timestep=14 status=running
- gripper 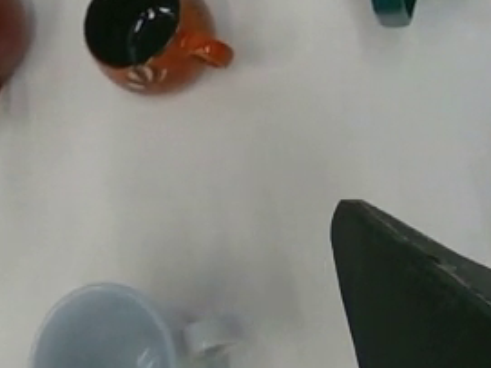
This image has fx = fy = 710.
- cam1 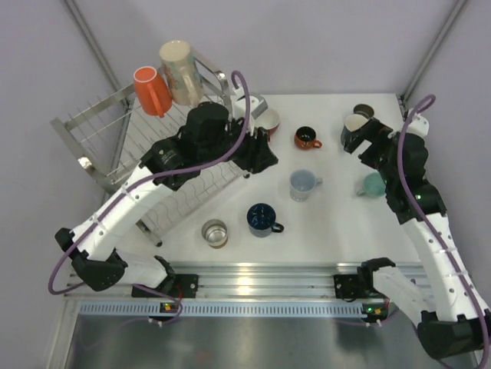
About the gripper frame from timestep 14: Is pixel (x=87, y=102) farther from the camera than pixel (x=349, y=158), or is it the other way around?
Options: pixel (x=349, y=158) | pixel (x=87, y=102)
pixel (x=87, y=102)
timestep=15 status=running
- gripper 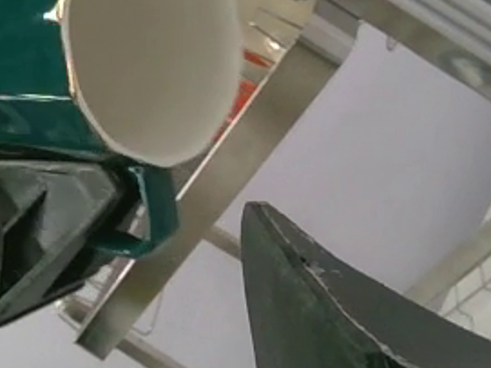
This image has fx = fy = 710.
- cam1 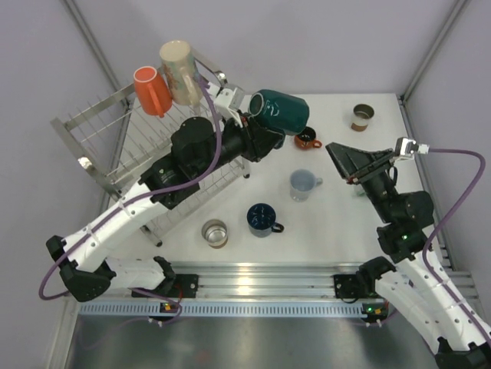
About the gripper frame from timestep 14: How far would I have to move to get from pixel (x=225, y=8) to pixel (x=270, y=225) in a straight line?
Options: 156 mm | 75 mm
156 mm
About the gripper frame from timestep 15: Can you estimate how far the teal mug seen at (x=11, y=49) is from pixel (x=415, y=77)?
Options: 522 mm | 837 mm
837 mm
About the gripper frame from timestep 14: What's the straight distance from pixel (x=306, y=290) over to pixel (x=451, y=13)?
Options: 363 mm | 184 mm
184 mm
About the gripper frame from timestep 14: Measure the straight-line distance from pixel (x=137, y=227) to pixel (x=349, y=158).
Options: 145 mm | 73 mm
145 mm
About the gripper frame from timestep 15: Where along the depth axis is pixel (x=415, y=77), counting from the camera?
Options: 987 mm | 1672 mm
987 mm
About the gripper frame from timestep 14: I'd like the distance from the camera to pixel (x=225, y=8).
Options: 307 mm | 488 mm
488 mm
